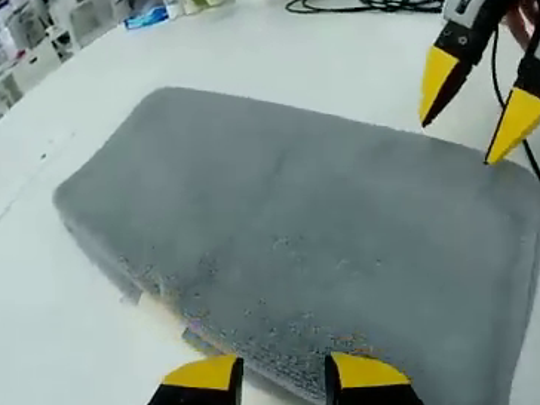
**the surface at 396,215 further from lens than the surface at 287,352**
Yep.

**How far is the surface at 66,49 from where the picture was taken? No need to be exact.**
195 centimeters.

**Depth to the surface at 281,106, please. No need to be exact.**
26 centimeters.

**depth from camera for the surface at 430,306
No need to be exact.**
13 centimeters.

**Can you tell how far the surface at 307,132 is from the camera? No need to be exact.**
23 centimeters.

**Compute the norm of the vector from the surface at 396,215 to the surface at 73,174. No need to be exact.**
30 centimeters.

